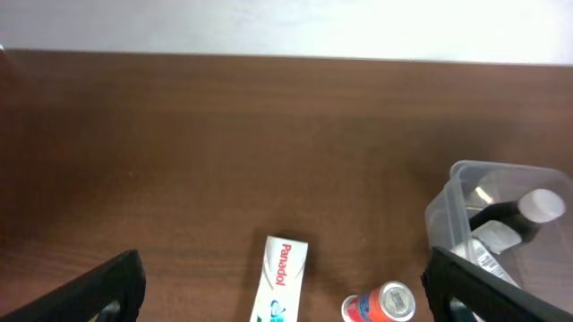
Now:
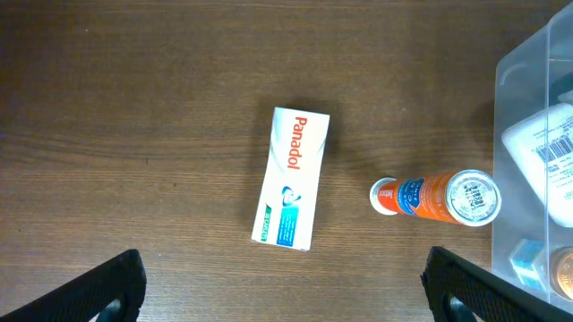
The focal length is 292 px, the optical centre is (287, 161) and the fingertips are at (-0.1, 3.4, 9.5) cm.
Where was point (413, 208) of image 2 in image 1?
[367, 314]
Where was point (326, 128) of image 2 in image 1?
[305, 253]
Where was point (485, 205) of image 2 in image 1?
[405, 306]
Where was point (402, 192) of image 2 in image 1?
[360, 303]
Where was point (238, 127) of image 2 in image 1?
[237, 250]
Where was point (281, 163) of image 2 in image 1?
[271, 280]
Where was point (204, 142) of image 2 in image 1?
[209, 262]
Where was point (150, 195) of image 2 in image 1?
[158, 308]
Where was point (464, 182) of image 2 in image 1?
[390, 290]
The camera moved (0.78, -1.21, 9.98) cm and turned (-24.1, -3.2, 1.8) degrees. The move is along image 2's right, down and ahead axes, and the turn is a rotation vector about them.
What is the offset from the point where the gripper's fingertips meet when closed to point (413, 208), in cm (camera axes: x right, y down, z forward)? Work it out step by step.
Same point in image 1: (367, 314)
Lens distortion: small
Corrected for the turn = (367, 314) rotated by (24.1, 3.2, -1.8) degrees = (377, 178)
Disparity in x = 377 − 413 = -36 px
Pixels from centre = 377 − 287 = 90 px
Depth = (focal length × move right − pixels from centre × move ahead) ÷ disparity = (292 × 0.78 − 90 × 9.98) ÷ (-36) = (227.76 − 898.2) ÷ (-36) = -670.44 ÷ (-36) = 18.6 cm
Right of the camera = (x − centre x) × depth ÷ focal length = (413 − 287) × 18.6 ÷ 292 = 8.0 cm
Down from the camera = (y − centre y) × depth ÷ focal length = (208 − 161) × 18.6 ÷ 292 = 3.0 cm
Offset = (right, down, depth) − fingertips = (8.0, 3.0, 18.6) − (-0.1, 3.4, 9.5) = (8.1, -0.4, 9.1) cm
Would closing now pinch that exact spot? no
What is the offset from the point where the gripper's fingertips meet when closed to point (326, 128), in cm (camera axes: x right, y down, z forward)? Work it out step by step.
Same point in image 1: (305, 253)
Lens distortion: small
Corrected for the turn = (305, 253) rotated by (24.1, 3.2, -1.8) degrees = (322, 126)
Disparity in x = 322 − 326 = -4 px, too small to triangulate
Depth by eye ≈ 26.0 cm
Right of the camera = (x − centre x) × depth ÷ focal length = (326 − 287) × 26.0 ÷ 292 = 3.5 cm
Down from the camera = (y − centre y) × depth ÷ focal length = (128 − 161) × 26.0 ÷ 292 = -2.9 cm
Offset = (right, down, depth) − fingertips = (3.5, -2.9, 26.0) − (-0.1, 3.4, 9.5) = (3.6, -6.3, 16.5) cm
Would closing now pinch that exact spot? no
